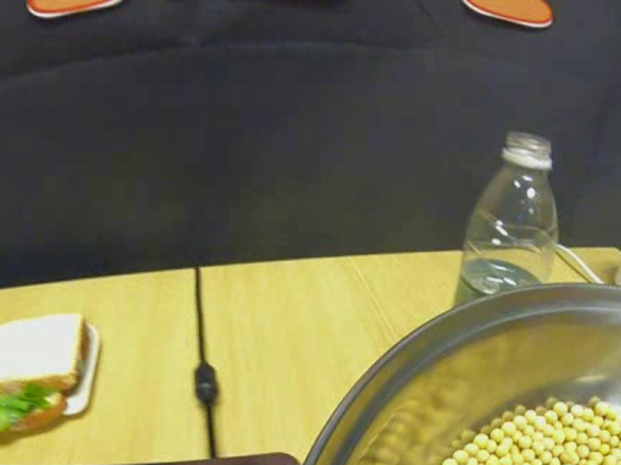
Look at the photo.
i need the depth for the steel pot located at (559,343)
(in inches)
Its depth is about 7.0 inches.
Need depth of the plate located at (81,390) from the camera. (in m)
The depth is 0.298 metres.
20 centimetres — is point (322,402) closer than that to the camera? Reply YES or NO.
NO.
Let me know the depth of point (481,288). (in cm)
About 27.4 centimetres.
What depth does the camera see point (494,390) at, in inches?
Depth: 6.8 inches.
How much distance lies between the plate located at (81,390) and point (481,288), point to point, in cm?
Looks like 30.3 centimetres.
